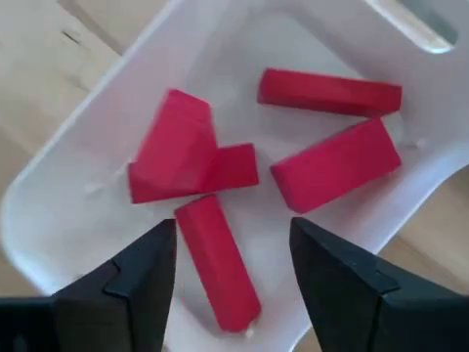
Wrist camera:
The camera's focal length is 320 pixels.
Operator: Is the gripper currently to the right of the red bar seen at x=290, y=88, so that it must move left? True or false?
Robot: False
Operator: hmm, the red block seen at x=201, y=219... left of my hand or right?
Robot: left
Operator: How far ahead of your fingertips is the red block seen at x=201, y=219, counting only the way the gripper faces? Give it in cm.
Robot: 6.1
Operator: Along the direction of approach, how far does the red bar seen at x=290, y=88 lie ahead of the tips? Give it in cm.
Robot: 8.7
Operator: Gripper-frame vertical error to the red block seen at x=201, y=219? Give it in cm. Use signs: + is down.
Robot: 2.8
